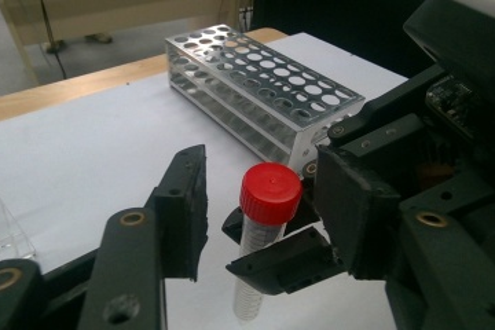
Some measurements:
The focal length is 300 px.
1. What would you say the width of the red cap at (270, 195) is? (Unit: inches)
Roughly 0.8in.
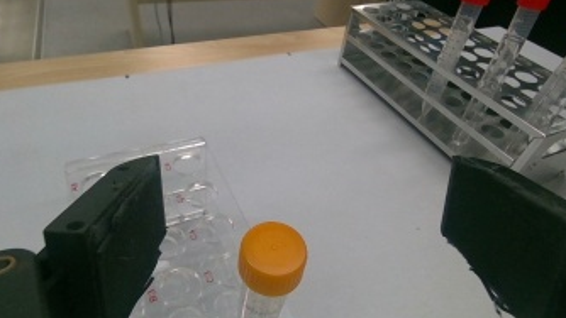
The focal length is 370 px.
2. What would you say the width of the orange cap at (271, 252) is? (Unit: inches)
Roughly 0.8in.
